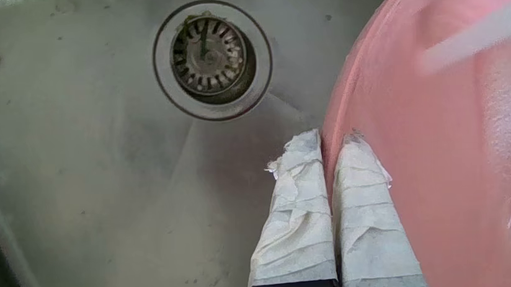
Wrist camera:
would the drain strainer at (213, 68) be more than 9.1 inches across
no
